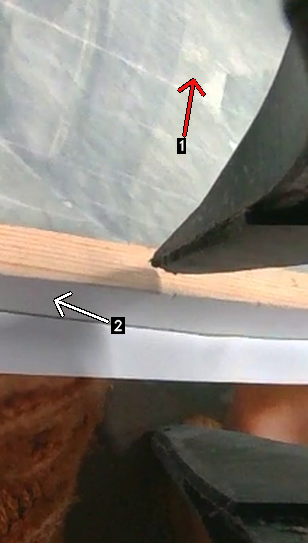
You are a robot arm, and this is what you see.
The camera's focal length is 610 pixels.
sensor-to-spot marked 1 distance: 0.29 metres
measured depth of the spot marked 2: 0.15 metres
